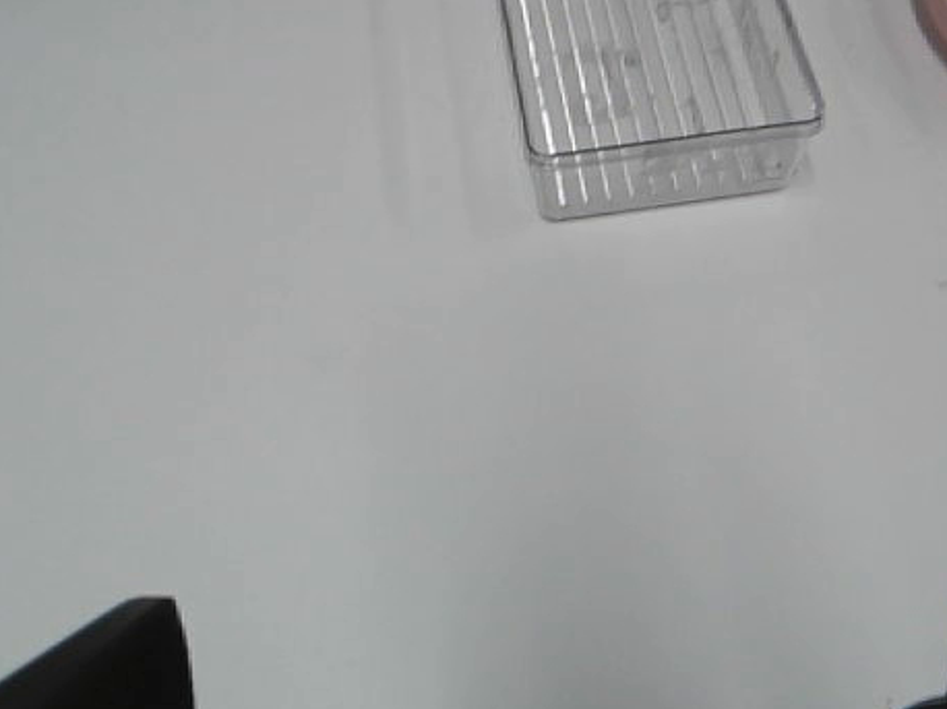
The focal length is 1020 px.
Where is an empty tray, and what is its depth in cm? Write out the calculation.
Location: (656, 69)
Opposite edges: (518, 84), (800, 44)
Apparent size = √((800 - 518)² + (84 - 44)²) = 285 px
Physical size ≈ 14.1 cm
Distance from the camera = focal length · physical size / apparent size = 1020 · 14.1 / 285 = 50.5 cm
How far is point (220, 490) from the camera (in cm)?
41.6
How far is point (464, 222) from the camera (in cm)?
48.0
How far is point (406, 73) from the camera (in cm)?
52.1
